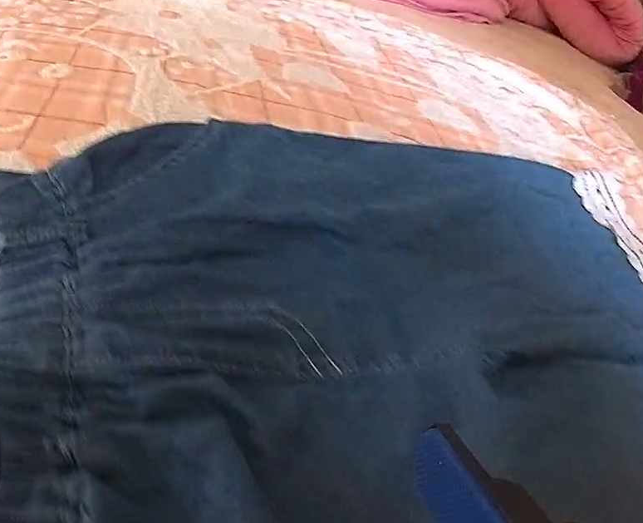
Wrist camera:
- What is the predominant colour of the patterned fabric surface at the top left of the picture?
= Orange with pale cream patterns
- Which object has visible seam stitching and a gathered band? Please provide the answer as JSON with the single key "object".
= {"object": "a garment, apparently a pair of pants"}
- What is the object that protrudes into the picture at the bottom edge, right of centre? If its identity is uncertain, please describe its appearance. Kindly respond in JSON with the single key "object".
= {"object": "a blue and black object, possibly the tip of a gripper"}
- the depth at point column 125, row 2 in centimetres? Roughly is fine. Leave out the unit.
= 46
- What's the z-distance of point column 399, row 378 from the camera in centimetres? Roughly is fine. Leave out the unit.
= 21
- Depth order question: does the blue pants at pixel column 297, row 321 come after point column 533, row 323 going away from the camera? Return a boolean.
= false
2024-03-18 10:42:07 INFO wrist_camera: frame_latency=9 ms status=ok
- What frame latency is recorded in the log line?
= The recorded frame latency is 9 ms.
